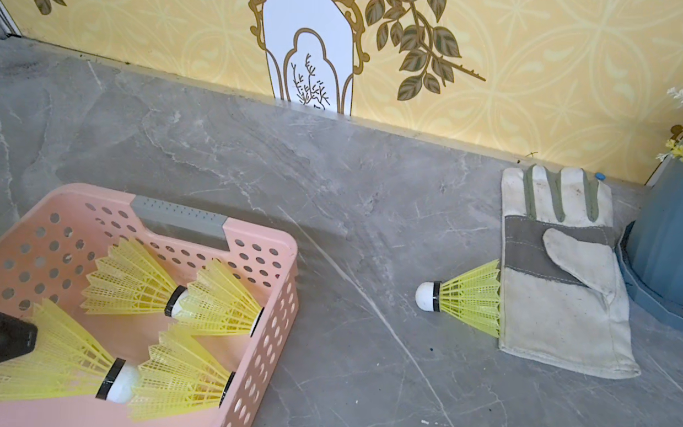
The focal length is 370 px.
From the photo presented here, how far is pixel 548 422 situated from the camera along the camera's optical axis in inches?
10.99

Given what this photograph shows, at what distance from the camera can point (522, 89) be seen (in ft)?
1.535

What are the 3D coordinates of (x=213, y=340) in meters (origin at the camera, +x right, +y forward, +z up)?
(-0.110, 0.334, -0.106)

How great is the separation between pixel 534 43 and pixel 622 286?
0.903 ft

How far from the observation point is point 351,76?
54.5 centimetres

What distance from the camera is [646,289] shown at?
34.8cm

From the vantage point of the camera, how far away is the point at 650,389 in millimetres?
291

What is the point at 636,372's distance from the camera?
29.3cm

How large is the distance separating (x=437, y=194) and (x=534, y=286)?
0.511ft

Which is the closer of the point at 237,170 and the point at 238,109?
the point at 237,170

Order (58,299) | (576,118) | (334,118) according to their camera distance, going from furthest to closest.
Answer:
(334,118) → (576,118) → (58,299)

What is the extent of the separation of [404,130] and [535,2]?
207mm

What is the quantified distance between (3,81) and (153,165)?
289 mm

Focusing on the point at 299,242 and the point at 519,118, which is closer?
the point at 299,242

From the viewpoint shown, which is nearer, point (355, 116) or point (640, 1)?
point (640, 1)

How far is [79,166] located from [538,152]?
588 mm

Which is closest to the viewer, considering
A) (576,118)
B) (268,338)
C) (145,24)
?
(268,338)

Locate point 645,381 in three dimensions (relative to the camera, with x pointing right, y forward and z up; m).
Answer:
(0.281, 0.296, -0.144)

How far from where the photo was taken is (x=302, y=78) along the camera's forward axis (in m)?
0.575

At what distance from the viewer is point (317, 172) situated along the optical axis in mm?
486

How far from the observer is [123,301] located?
33.6cm

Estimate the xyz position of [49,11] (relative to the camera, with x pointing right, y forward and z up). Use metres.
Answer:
(-0.432, 0.663, 0.276)

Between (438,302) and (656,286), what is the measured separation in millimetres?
233
